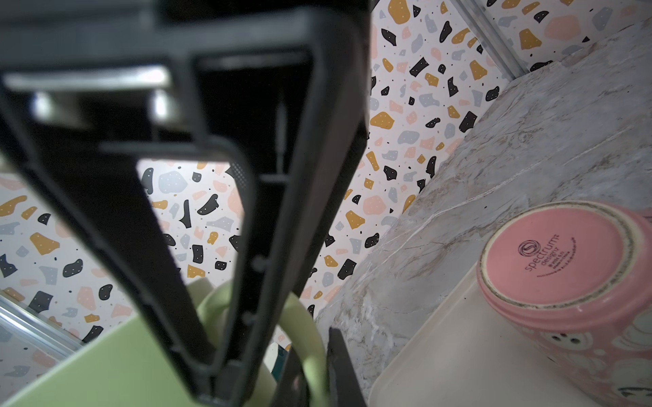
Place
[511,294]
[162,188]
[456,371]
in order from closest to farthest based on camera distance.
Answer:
[511,294]
[456,371]
[162,188]

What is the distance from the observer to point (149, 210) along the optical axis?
0.056 meters

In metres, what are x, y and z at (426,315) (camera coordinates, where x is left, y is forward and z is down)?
(-0.150, 0.329, 0.136)

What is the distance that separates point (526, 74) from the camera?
1.990 feet

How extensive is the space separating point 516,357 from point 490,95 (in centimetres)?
65.9

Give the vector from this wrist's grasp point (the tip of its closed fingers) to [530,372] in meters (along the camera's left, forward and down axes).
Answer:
(-0.185, 0.107, 0.079)

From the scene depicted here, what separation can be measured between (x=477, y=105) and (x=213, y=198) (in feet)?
2.415

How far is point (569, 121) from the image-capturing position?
356 millimetres

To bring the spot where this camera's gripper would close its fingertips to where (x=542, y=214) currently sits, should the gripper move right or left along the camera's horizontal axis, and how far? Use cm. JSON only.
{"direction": "right", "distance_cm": 15.2}

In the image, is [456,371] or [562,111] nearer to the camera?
[456,371]

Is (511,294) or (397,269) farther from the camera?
(397,269)

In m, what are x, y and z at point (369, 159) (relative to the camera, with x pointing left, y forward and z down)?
(-0.127, 0.604, -0.135)

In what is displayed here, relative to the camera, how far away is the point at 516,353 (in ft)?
0.714

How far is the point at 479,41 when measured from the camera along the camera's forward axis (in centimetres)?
60.8

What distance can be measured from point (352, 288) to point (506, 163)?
380 mm

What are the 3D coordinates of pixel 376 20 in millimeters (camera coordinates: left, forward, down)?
(-136, 570, -451)

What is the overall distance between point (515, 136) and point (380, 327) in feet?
1.371

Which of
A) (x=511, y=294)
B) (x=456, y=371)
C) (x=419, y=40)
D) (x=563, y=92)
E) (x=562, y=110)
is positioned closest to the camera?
(x=511, y=294)

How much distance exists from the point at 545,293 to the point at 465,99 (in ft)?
2.132

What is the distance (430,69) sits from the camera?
1.967 feet

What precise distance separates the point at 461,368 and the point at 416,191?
451 mm

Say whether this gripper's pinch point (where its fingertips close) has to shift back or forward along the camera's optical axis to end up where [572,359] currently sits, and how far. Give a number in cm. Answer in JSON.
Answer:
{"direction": "forward", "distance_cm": 3.4}

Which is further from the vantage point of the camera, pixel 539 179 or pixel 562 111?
pixel 562 111

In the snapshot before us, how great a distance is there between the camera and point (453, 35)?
23.51 inches

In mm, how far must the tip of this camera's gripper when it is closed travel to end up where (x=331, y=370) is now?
24

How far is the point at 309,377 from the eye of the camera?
0.229 feet

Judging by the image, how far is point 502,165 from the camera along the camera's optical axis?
0.410 meters
